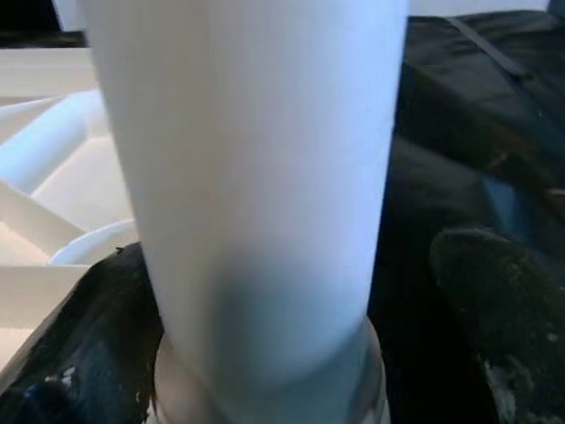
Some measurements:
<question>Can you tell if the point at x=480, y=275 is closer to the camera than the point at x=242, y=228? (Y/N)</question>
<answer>N.</answer>
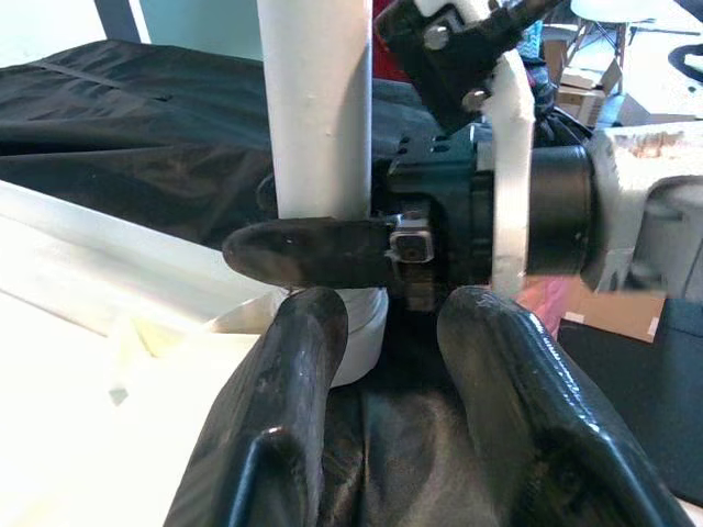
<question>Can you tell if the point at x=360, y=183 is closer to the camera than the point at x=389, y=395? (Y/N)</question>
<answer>Y.</answer>
